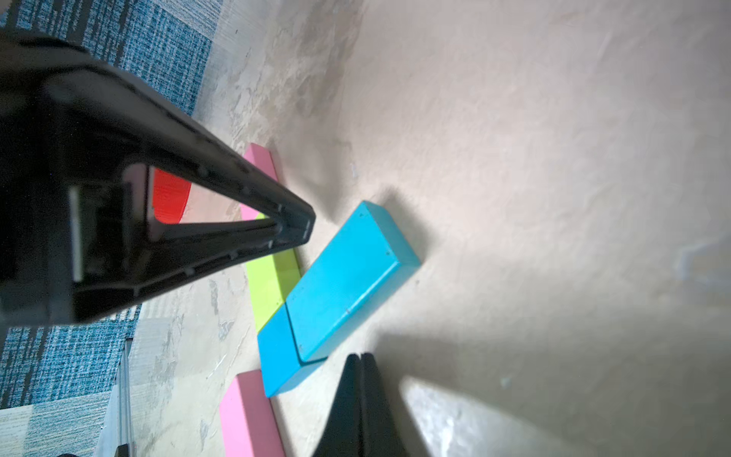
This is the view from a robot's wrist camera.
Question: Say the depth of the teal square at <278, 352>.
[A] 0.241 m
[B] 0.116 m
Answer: [B]

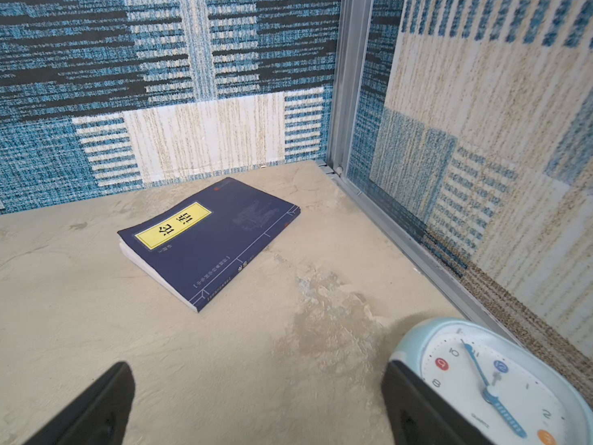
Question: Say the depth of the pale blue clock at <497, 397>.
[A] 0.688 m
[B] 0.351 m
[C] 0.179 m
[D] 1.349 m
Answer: [C]

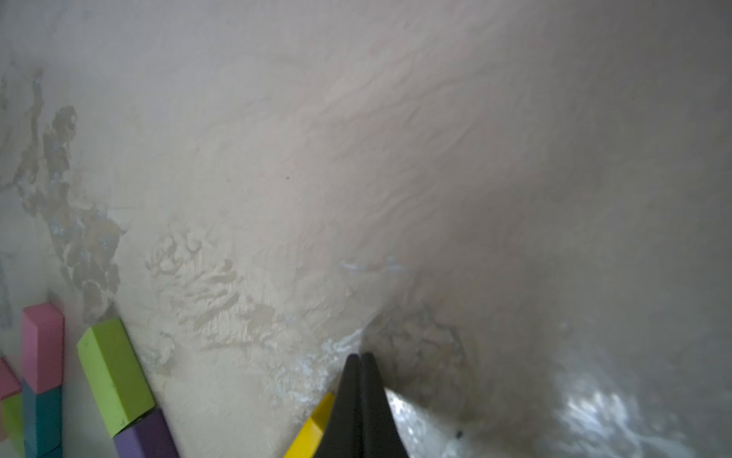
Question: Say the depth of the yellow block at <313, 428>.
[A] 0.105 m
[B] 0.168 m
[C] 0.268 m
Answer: [A]

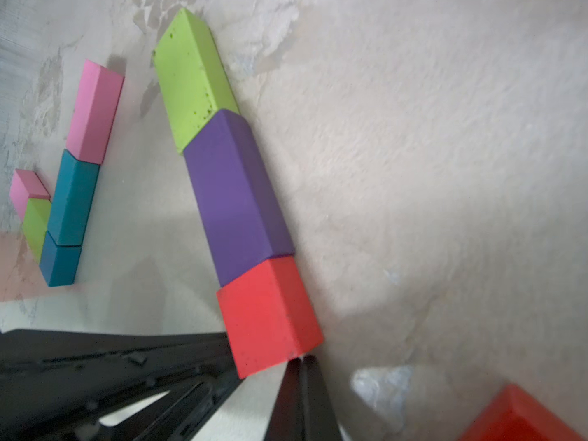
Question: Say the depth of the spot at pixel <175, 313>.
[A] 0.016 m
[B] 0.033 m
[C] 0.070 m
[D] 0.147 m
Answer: [D]

